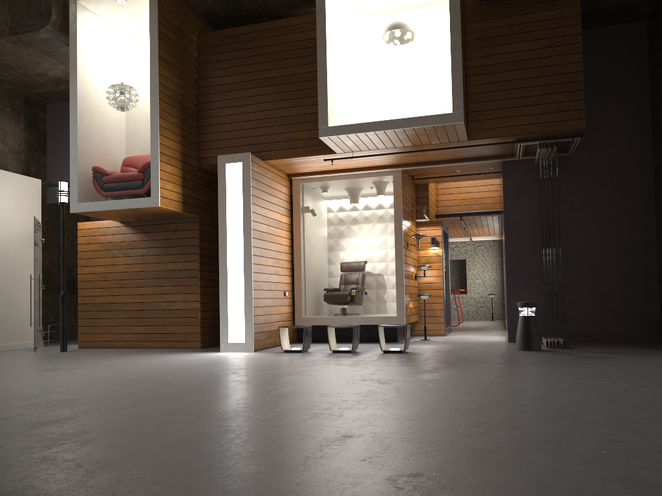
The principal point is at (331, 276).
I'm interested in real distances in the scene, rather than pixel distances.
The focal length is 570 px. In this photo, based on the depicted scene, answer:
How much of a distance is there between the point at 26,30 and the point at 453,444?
9389mm

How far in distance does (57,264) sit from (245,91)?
6.05 metres

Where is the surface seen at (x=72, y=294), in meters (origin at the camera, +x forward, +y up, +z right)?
(12.76, -0.39, -5.77)

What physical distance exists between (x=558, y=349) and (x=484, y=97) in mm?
3785

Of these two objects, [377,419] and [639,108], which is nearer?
[377,419]

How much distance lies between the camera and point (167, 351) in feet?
30.1

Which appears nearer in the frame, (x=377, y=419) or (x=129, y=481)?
(x=129, y=481)

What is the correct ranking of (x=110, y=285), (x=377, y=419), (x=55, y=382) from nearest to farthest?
(x=377, y=419) → (x=55, y=382) → (x=110, y=285)

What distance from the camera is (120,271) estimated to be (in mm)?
10032

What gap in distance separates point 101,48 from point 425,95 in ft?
18.0

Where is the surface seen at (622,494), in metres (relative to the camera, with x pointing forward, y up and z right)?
(2.20, -0.84, 1.12)

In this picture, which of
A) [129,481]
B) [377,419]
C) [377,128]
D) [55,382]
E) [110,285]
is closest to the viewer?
[129,481]

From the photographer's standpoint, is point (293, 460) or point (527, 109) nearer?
point (293, 460)

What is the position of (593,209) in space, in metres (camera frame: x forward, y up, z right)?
(9.18, 1.08, 4.20)

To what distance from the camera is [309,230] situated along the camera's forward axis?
1095cm

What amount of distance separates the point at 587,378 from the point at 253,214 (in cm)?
544

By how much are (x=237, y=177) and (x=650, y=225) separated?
648cm

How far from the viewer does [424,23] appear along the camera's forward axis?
943 cm

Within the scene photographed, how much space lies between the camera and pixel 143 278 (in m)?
9.89

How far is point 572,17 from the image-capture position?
317 inches

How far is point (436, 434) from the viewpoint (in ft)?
10.6

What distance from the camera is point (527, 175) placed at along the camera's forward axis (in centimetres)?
948

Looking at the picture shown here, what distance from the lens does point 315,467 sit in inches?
104
